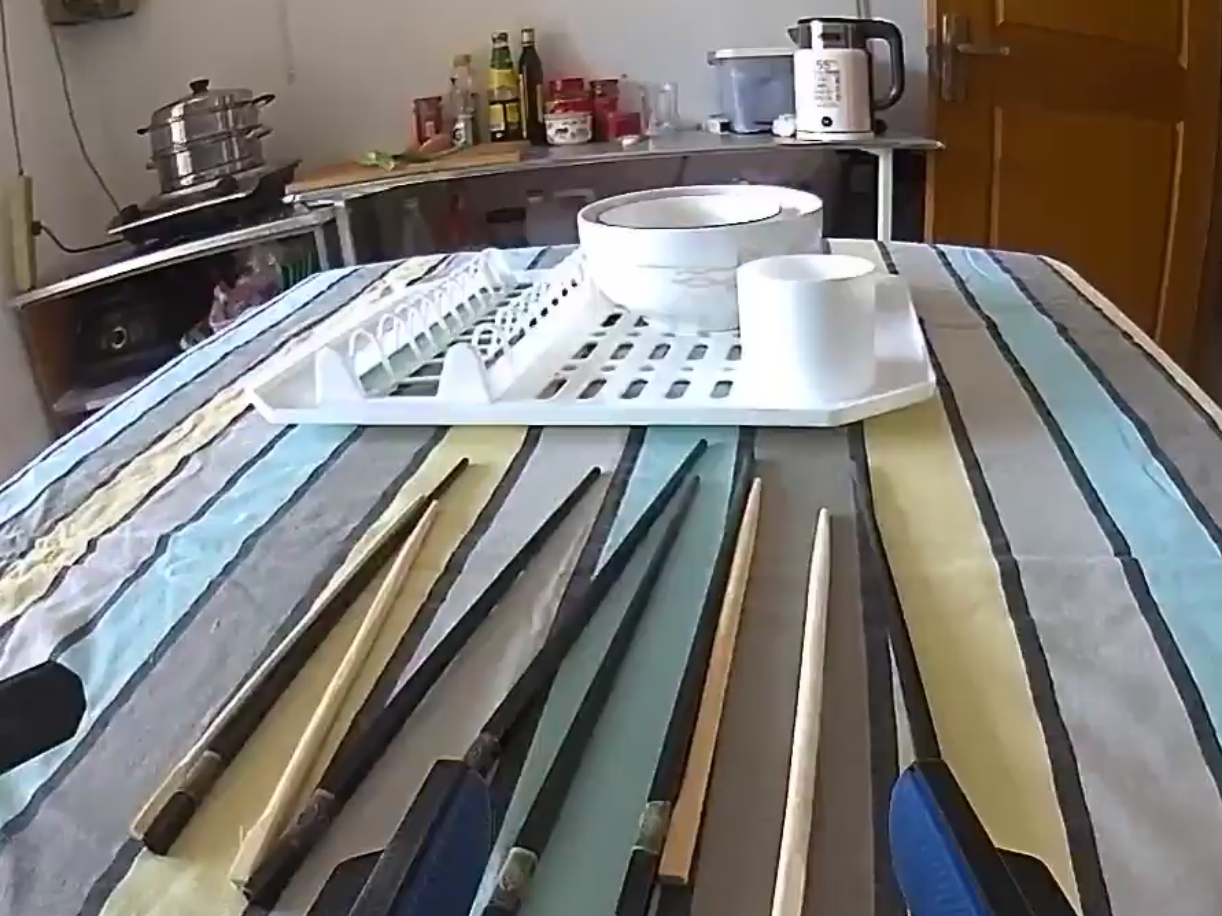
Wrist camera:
If the white cup were shoved to the left across the picture, would it head toward the edge or the middle?
Answer:
the middle
If this photo were flipped upside down, would the kettle appear below the white cup?
Answer:
yes
Would the kettle mostly fit inside a crop of the image's left half?
Answer:
no
If someone accidentally deleted half the image and the kettle survived, which half went, right or left?
Answer:
left
Which of the image's two halves, left or right, should you print if you want the white cup out of the print?
Answer:
left
